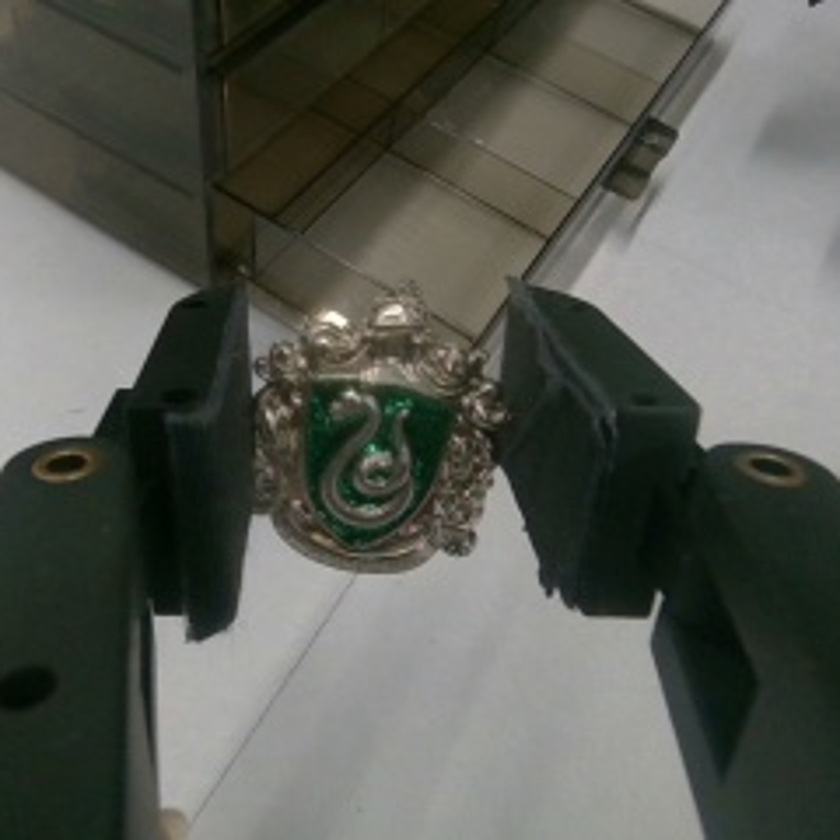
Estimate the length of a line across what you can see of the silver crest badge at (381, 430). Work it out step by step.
Physical size: about 3.0 cm
Edge pixels: (257, 430), (495, 430)
Apparent size = 495 - 257 = 238 px
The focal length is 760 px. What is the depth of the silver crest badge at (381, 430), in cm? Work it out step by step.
Depth = focal length * physical size / apparent size = 760 * 3.0 / 238 = 9.6 cm
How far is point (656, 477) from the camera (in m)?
0.080
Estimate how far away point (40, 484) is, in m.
0.074
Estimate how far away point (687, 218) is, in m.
0.248
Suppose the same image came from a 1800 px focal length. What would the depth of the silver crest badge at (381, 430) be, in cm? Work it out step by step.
Depth = focal length * physical size / apparent size = 1800 * 3.0 / 238 = 22.7 cm
